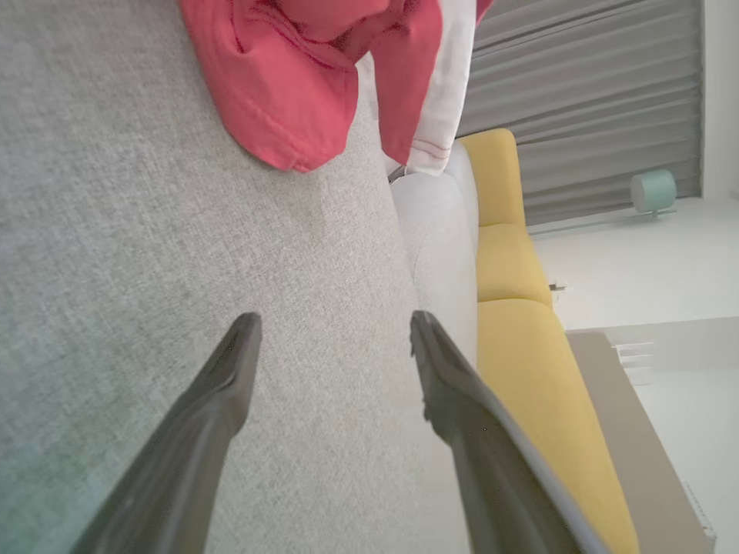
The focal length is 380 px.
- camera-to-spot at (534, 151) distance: 343.4 cm
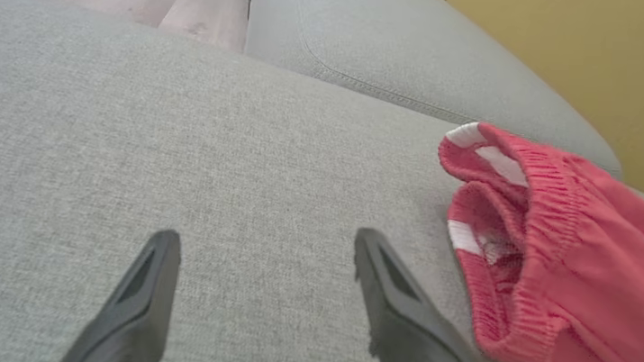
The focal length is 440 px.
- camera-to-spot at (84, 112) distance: 20.1 cm
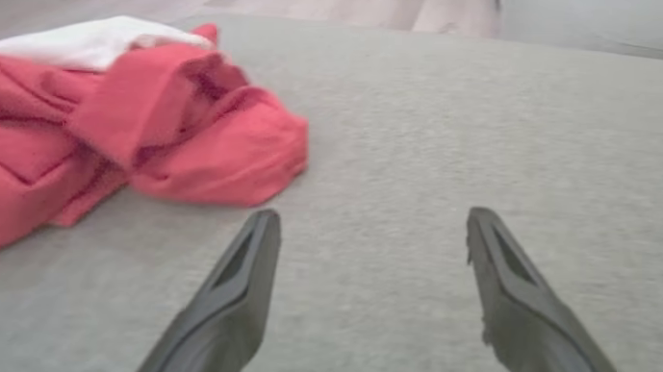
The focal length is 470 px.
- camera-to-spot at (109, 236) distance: 20.2 cm
